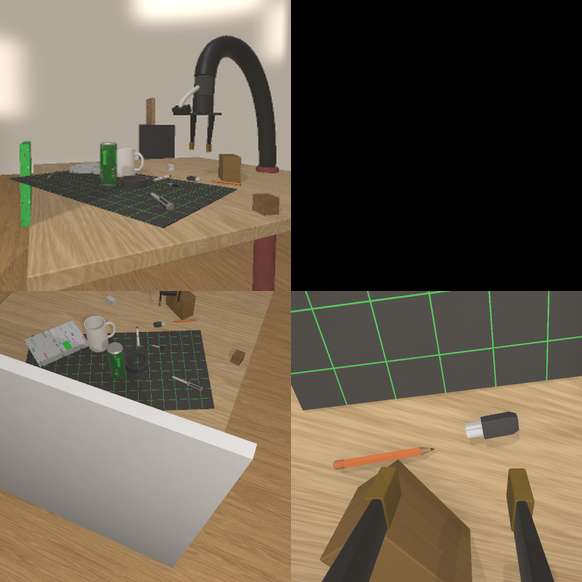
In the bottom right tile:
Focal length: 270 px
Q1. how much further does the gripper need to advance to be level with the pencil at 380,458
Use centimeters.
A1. 9.6

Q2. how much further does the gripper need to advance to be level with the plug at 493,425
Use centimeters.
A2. 9.6

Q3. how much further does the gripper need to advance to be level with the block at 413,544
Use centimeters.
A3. 2.8

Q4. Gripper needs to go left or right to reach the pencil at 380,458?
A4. left

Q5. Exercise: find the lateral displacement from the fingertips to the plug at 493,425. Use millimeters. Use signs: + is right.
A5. 28

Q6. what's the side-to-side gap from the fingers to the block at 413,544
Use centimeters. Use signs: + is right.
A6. -3.7

